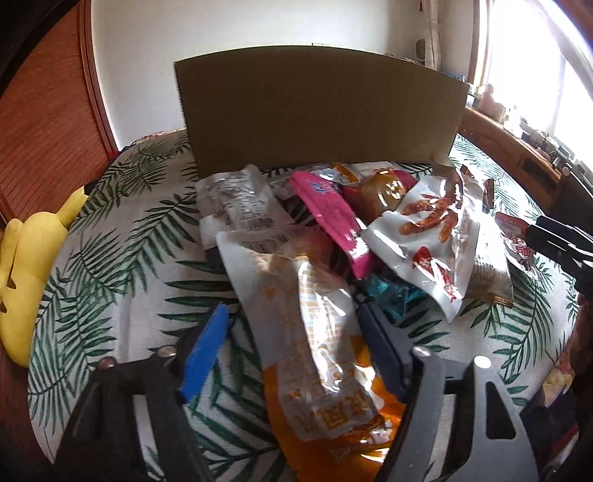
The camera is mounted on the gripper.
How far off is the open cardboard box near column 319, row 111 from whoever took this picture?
17.6 cm.
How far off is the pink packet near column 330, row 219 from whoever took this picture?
12.6 cm.
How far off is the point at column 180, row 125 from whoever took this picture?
160.9 cm.
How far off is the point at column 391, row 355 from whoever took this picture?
7.4 cm.
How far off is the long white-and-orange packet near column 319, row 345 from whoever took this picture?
9.2 cm.
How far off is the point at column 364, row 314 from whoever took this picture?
10.0 cm.
